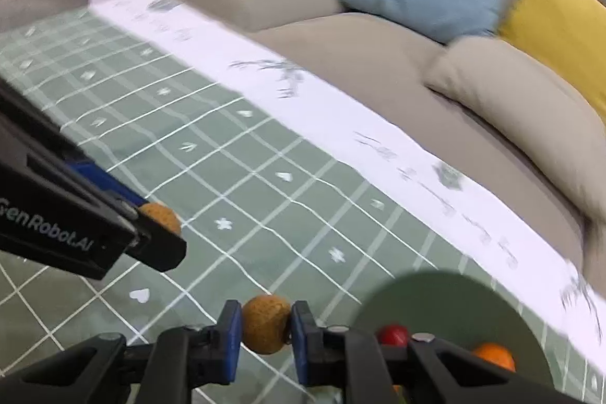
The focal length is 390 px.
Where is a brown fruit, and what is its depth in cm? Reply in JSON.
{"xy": [265, 324], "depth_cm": 14.6}
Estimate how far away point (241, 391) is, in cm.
25.7
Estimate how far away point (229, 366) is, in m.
0.094
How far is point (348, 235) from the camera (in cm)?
37.7
